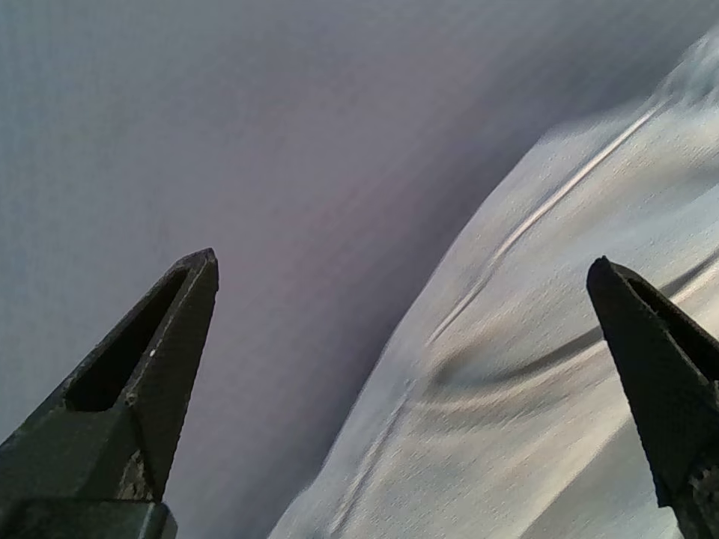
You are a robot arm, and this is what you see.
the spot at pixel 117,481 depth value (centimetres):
6
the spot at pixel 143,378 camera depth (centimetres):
7
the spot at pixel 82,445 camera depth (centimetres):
6
